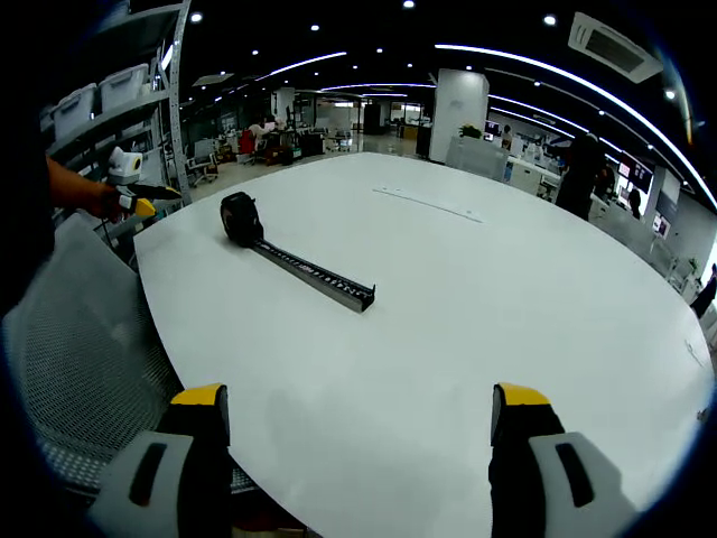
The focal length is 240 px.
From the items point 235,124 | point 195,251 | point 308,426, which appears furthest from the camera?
point 235,124

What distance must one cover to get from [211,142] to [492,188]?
4.76 metres

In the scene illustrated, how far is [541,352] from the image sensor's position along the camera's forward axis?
21.2cm

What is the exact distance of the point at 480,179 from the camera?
33.78 inches

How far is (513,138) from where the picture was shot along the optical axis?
3882mm

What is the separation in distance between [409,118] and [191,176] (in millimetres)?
5402

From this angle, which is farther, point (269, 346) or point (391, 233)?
point (391, 233)

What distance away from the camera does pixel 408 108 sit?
16.528ft

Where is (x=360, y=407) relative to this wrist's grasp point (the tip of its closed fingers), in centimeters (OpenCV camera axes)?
(-0.6, 4.6, 5.1)

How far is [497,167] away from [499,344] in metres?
1.57

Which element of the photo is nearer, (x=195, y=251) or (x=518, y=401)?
(x=518, y=401)

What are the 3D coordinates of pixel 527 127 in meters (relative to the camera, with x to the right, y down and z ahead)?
(4.453, -4.071, 4.267)

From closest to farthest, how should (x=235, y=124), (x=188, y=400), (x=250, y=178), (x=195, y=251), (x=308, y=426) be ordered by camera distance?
(x=188, y=400) < (x=308, y=426) < (x=195, y=251) < (x=250, y=178) < (x=235, y=124)

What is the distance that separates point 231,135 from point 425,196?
237.10 inches

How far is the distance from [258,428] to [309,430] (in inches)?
1.73

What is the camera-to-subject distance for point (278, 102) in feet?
15.47

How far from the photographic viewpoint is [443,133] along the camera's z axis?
4684 millimetres

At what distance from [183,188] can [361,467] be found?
1261mm

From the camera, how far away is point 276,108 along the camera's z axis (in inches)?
189.57

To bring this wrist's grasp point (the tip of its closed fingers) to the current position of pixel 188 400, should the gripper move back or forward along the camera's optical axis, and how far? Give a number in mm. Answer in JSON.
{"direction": "back", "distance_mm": 59}

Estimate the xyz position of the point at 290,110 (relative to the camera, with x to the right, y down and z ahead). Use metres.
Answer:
(-1.844, -4.279, 4.759)

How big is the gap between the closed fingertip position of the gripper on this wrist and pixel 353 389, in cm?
7.4

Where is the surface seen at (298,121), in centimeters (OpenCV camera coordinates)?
(-161.1, -391.4, 485.9)

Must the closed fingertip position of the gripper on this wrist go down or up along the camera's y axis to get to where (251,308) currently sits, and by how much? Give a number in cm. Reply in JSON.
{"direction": "up", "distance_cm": 2.4}

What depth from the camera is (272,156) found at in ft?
13.30

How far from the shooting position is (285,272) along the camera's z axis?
315 mm
